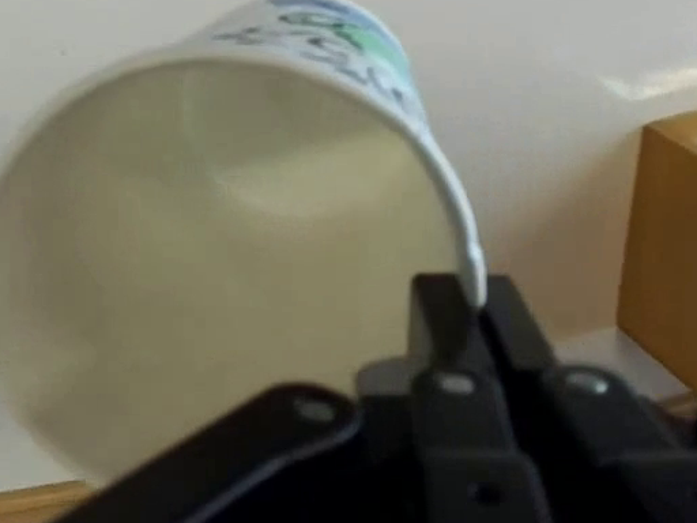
<question>What's the distance to the spot at pixel 467,34 from the camera position?</question>
<answer>38.5 centimetres</answer>
<question>What's the distance to the spot at pixel 694,358 from the camera position?</question>
<answer>45.4 centimetres</answer>
<question>What's the distance to the spot at pixel 429,353 from the camera position?</question>
<answer>14.4 centimetres</answer>
<question>What's the distance to the spot at pixel 354,303 from the camera position?</question>
<answer>20.1 centimetres</answer>
<question>What's the distance to the spot at pixel 523,53 from the camera position?</question>
<answer>40.1 centimetres</answer>
<question>What's the distance to the spot at pixel 124,278 from the camera position?</question>
<answer>19.0 centimetres</answer>
<question>For this image, determine the depth of the spot at pixel 692,22.</question>
<answer>43.2 centimetres</answer>
